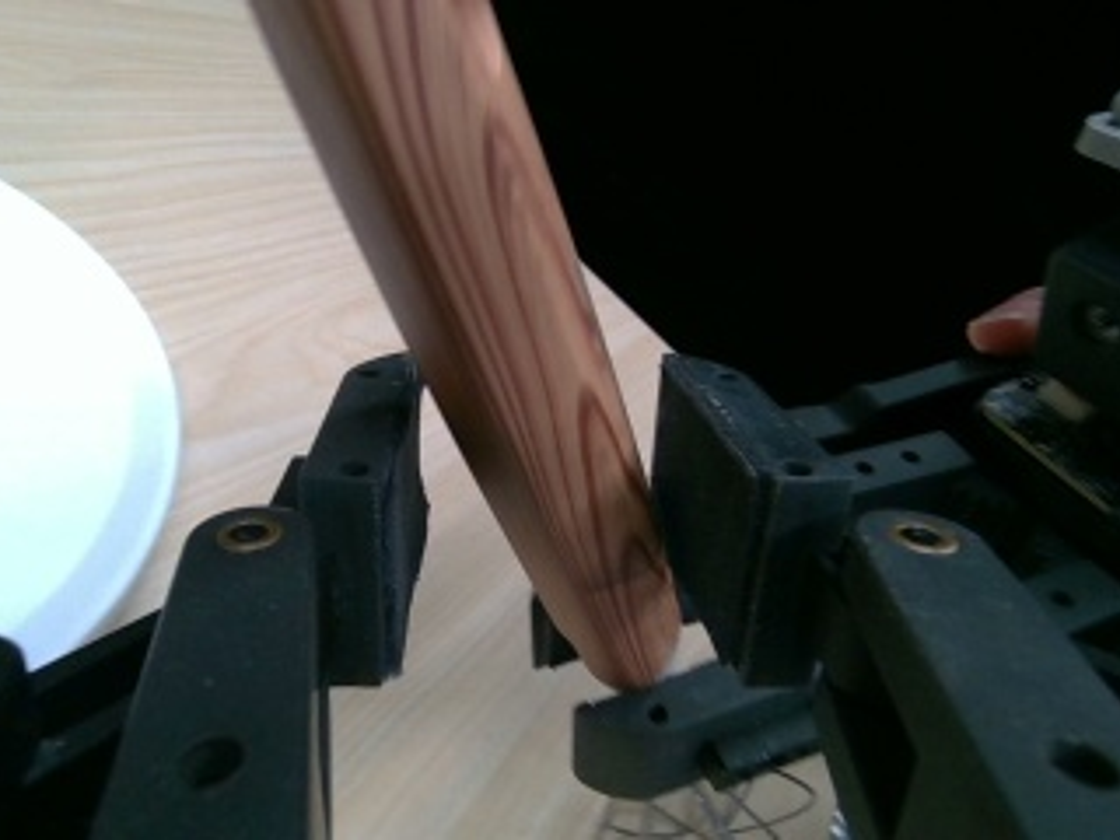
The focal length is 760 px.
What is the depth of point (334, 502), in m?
0.078
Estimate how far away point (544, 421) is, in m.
0.081
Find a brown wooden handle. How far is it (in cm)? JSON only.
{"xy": [393, 64], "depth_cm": 6.4}
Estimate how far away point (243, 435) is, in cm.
24.4
